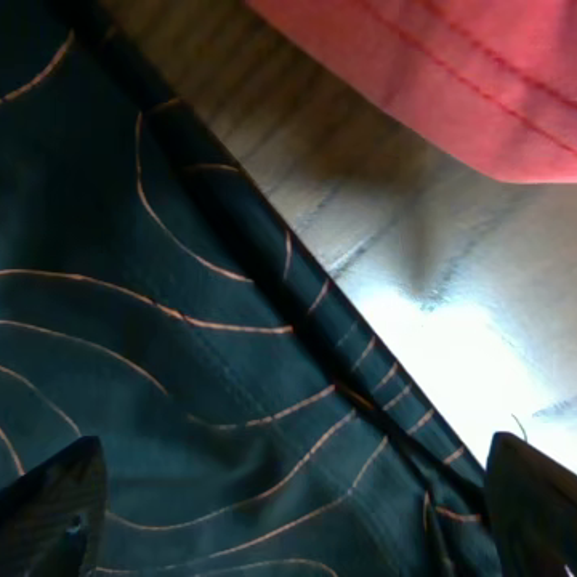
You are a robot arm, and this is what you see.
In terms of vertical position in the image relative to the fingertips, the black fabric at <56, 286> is further up.
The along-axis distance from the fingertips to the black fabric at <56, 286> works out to 0.035 meters.
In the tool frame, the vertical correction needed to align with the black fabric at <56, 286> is 0.022 meters up.
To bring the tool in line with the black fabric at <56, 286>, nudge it left.
